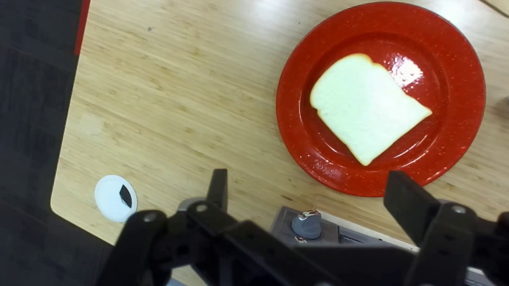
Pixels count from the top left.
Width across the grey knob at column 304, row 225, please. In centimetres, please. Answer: ~3.5 centimetres
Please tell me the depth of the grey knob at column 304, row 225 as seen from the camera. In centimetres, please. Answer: ~33.3 centimetres
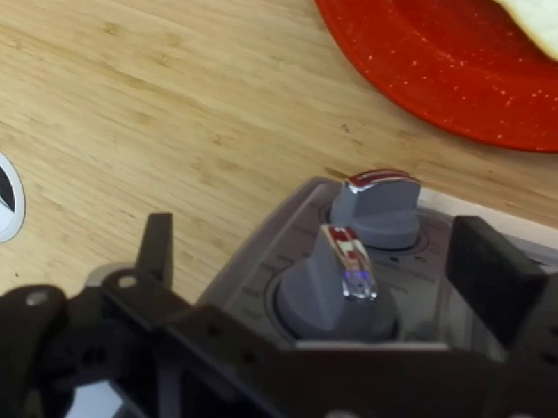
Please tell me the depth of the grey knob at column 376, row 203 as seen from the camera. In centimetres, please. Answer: ~19.5 centimetres
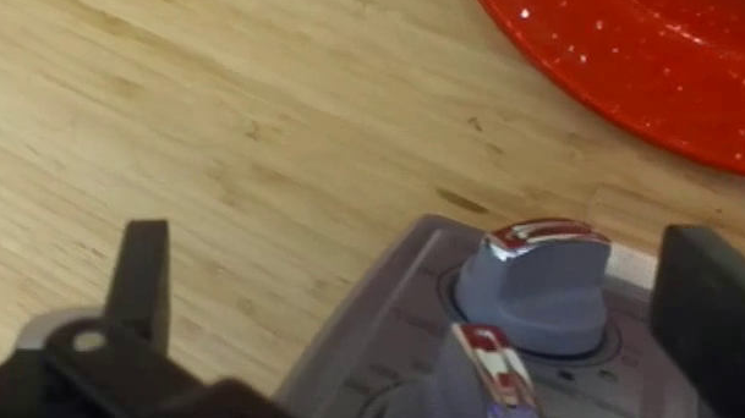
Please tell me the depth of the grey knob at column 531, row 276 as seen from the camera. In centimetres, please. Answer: ~20.3 centimetres
